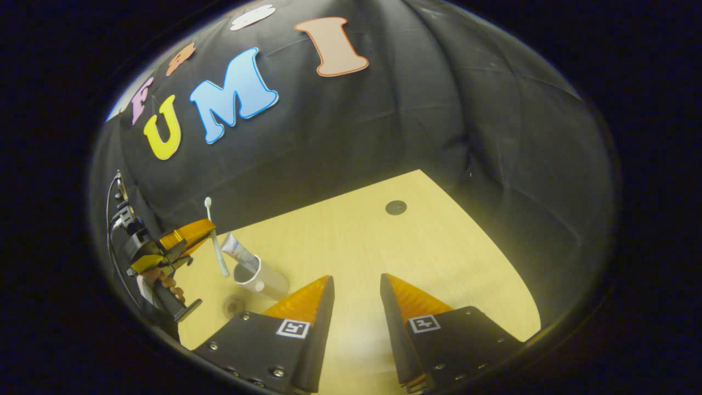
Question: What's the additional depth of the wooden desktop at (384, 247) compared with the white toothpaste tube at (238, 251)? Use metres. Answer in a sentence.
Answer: The range offset of the wooden desktop at (384, 247) beyond the white toothpaste tube at (238, 251) is 0.083 metres.

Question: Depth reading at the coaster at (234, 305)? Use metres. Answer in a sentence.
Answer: From the viewpoint of this photo, the coaster at (234, 305) is 0.296 metres away.

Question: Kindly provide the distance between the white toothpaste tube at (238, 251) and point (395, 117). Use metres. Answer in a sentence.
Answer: The direct distance between the white toothpaste tube at (238, 251) and point (395, 117) works out to 0.573 metres.

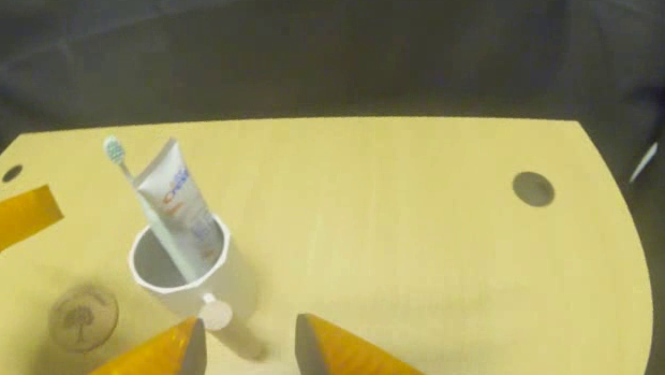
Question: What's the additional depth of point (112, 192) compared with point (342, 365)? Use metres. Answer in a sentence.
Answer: The range offset of point (112, 192) beyond point (342, 365) is 0.284 metres.

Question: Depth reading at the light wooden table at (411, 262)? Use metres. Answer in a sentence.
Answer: From the viewpoint of this photo, the light wooden table at (411, 262) is 0.308 metres away.

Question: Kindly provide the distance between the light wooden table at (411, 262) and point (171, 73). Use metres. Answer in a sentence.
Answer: The direct distance between the light wooden table at (411, 262) and point (171, 73) works out to 0.521 metres.

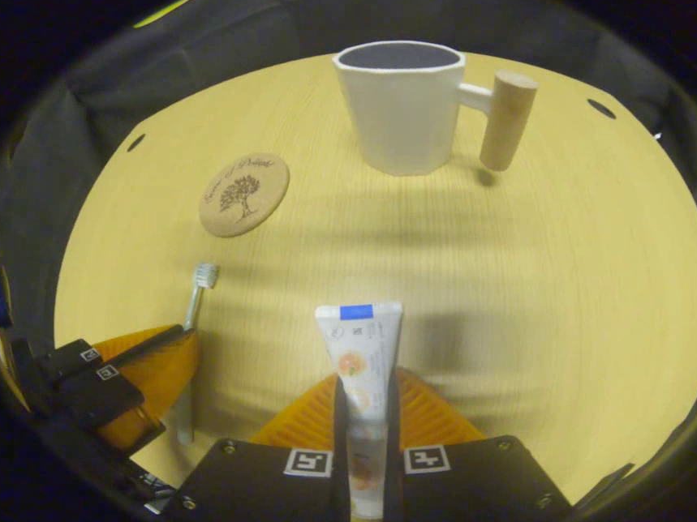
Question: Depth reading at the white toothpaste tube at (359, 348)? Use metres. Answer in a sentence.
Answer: From the viewpoint of this photo, the white toothpaste tube at (359, 348) is 0.122 metres away.

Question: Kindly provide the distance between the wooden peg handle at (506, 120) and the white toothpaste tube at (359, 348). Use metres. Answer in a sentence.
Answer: The direct distance between the wooden peg handle at (506, 120) and the white toothpaste tube at (359, 348) works out to 0.154 metres.

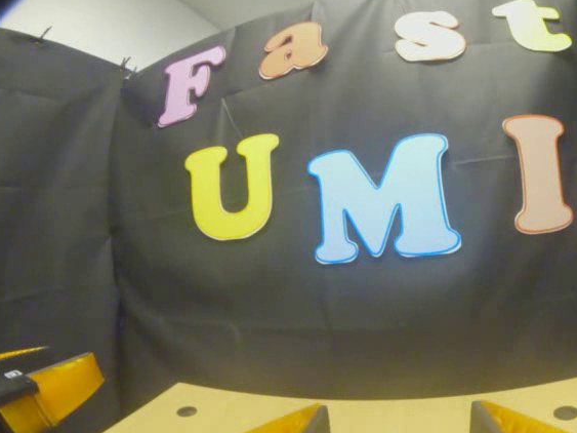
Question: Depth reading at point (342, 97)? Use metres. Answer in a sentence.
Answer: From the viewpoint of this photo, point (342, 97) is 0.824 metres away.

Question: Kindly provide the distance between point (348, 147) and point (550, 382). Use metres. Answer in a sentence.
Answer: The direct distance between point (348, 147) and point (550, 382) works out to 0.798 metres.

